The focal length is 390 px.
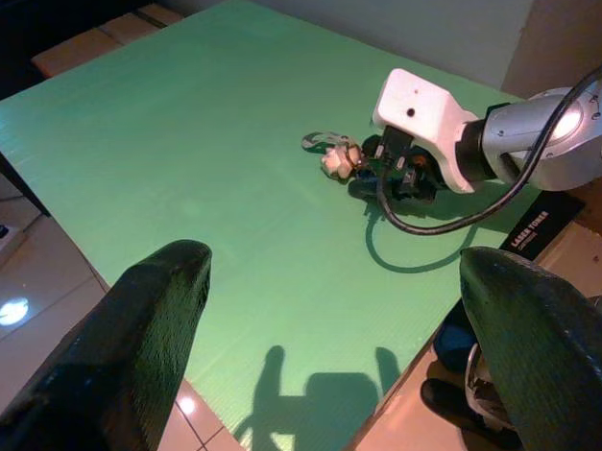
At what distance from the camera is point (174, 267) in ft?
0.256

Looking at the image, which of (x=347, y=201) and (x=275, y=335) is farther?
(x=347, y=201)

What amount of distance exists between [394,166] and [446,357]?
0.652 meters

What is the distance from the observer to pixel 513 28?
1.411ft

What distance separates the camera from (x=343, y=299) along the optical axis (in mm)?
315

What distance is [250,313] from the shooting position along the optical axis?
12.29 inches

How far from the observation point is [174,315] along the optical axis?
7.6 cm

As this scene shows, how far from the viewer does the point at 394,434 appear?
73.1 centimetres

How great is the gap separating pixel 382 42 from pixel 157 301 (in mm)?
589

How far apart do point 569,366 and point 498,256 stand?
0.031 metres

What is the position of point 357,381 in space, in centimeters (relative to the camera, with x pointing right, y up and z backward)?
(4.0, -11.1, -27.5)

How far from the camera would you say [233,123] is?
46.8 cm

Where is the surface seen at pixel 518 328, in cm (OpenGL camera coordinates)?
(4.2, -2.0, -7.5)

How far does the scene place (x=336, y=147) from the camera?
0.392 meters

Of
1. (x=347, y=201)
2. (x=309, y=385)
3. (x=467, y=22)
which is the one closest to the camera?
(x=309, y=385)

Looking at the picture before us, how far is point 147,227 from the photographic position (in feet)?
1.230

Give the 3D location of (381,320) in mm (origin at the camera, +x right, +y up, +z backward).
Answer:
(63, -75, -302)

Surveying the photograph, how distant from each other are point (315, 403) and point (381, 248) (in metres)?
0.142

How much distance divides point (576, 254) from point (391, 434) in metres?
0.582

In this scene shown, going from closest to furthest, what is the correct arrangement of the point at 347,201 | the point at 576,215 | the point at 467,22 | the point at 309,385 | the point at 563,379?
the point at 563,379
the point at 309,385
the point at 347,201
the point at 467,22
the point at 576,215

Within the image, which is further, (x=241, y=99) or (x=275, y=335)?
(x=241, y=99)

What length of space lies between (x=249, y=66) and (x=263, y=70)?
25 millimetres

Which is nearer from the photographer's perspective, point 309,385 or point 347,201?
point 309,385
